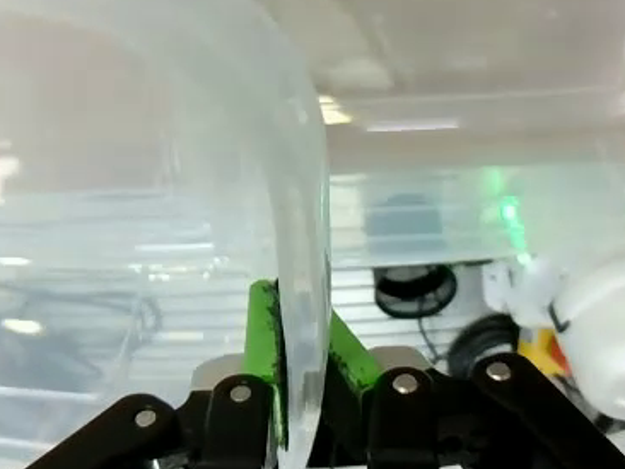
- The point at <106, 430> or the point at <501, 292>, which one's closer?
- The point at <106, 430>
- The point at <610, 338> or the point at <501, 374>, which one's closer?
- The point at <501, 374>
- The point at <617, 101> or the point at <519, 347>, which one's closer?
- The point at <617, 101>
